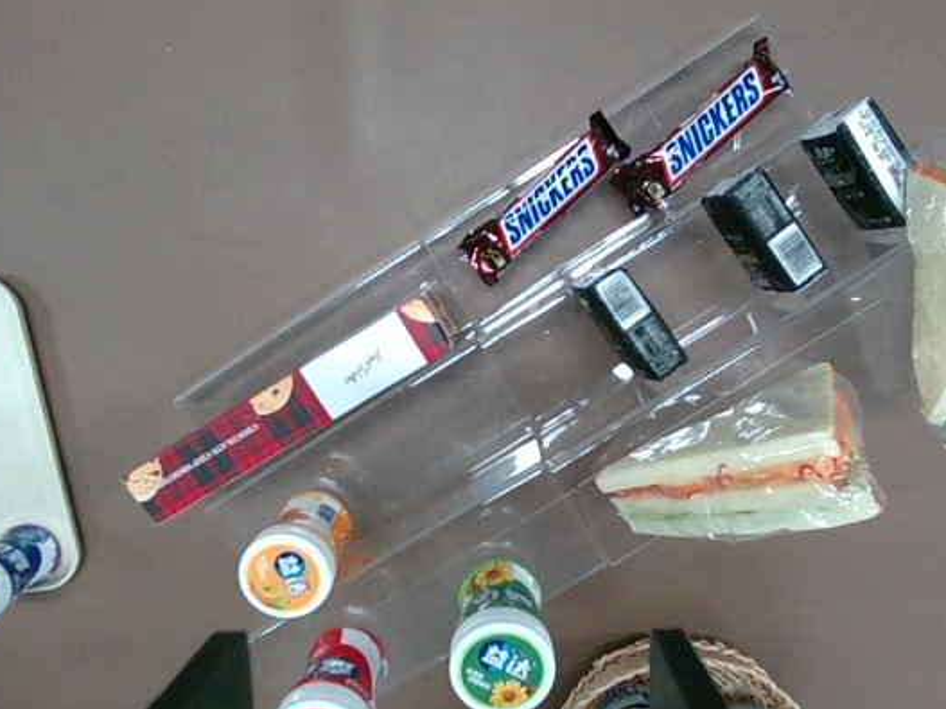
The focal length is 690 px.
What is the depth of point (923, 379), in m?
0.39
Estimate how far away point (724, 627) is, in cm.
59.7
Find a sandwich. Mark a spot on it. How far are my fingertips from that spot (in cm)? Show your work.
Where the fingertips would meet: pixel (456, 637), depth ≈ 15.5 cm
Sandwich: pixel (772, 465), depth ≈ 32.9 cm
Ahead = object depth − fingertip depth = 32.9 − 15.5 = 17.4 cm
Right of the fingertips ≈ 14.0 cm
Down from the fingertips ≈ -2.2 cm
Straight-line distance = √(ahead² + right² + down²) = √(17.4² + 14.0² + (-2.2)²) = 22.4 cm
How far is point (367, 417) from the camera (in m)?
0.56
